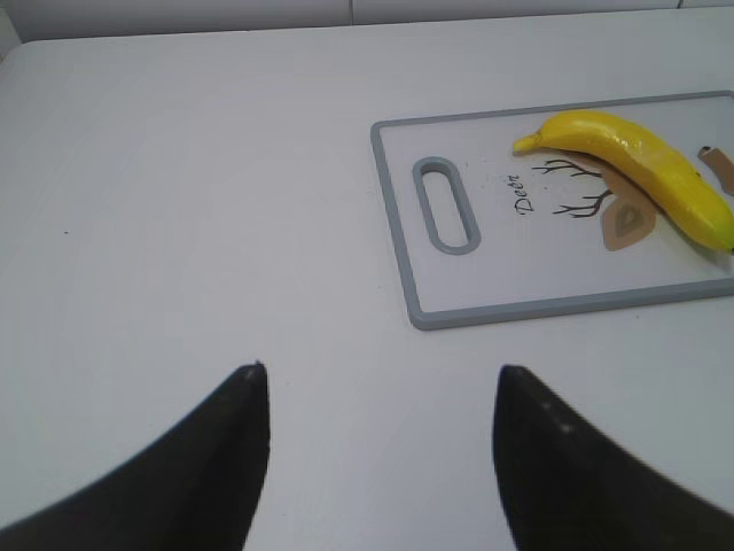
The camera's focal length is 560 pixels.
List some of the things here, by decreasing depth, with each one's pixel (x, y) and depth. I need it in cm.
- yellow banana: [657, 168]; 44.7 cm
- gray cutting board: [481, 235]; 44.3 cm

